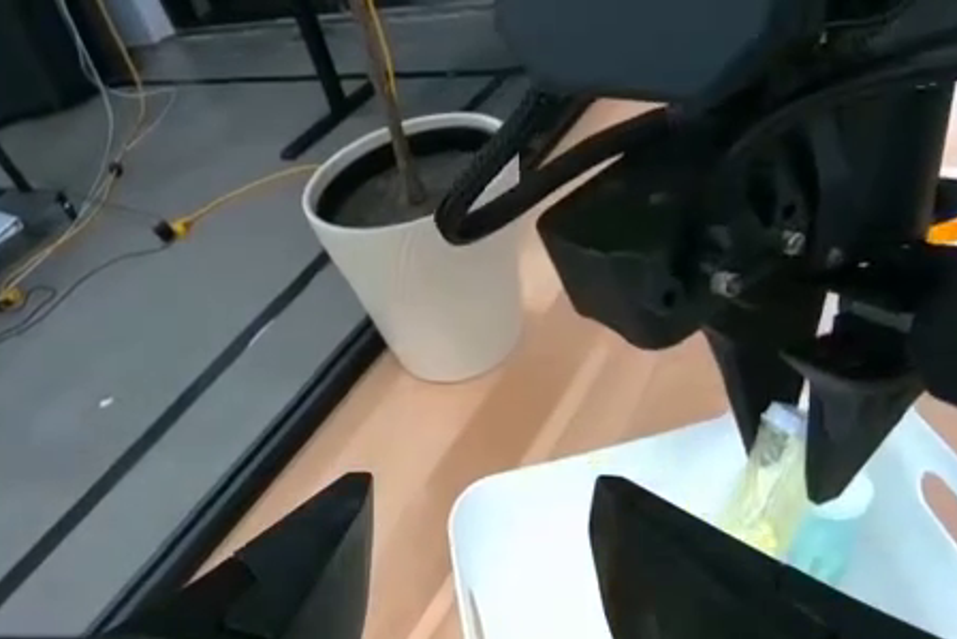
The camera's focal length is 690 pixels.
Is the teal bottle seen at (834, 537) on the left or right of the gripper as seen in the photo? Right
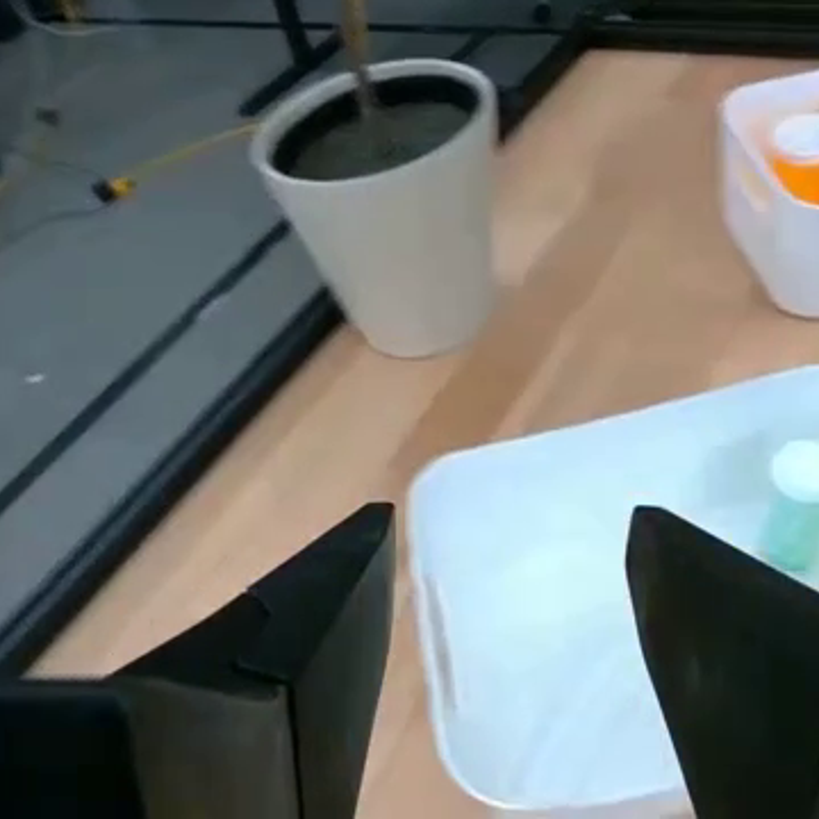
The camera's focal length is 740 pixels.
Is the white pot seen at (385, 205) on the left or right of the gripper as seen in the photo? Left
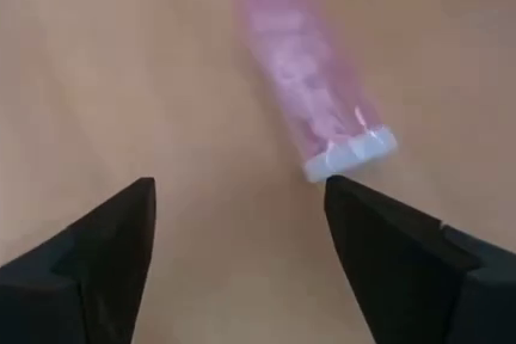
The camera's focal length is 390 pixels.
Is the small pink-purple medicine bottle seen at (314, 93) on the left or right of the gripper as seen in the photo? Right
